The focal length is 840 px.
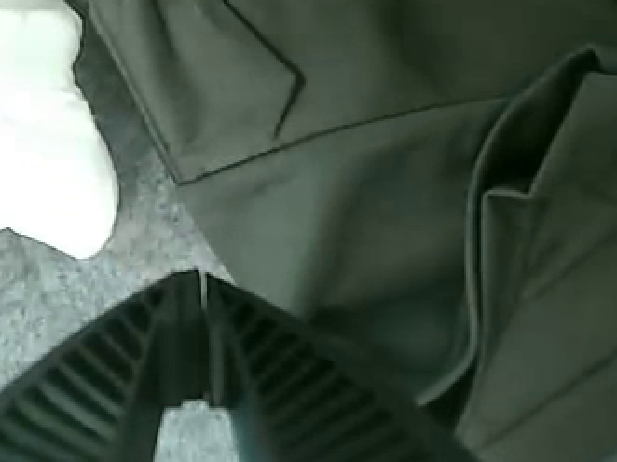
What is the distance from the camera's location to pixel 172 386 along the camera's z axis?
0.395 feet

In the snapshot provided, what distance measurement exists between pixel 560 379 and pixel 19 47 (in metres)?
0.15

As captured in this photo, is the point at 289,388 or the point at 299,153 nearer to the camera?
the point at 289,388

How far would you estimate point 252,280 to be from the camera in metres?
0.21

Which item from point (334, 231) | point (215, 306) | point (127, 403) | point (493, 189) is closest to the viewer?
point (127, 403)

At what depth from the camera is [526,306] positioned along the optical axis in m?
0.21

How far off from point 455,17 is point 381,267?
0.06 m

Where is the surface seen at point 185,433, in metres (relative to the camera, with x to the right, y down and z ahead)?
(-0.032, 0.053, 0.225)

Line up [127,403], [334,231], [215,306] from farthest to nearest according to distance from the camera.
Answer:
[334,231]
[215,306]
[127,403]

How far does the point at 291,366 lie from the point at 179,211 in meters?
0.11

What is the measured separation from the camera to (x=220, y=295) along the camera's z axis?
0.13m

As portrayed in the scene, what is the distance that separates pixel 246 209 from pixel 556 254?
0.07 m

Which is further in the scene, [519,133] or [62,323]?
[62,323]

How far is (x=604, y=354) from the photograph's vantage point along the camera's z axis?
20.8cm

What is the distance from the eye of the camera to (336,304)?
0.21 meters

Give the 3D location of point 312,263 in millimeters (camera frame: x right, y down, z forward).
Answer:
(1, 8, 210)

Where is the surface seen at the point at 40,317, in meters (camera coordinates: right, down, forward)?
(-0.072, 0.023, 0.224)

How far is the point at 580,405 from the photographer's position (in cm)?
21.1

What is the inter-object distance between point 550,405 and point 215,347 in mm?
117

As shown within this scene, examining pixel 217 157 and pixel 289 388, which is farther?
pixel 217 157

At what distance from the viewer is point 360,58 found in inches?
7.97

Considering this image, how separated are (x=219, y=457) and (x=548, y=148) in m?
0.11

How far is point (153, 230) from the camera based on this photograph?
21.7cm
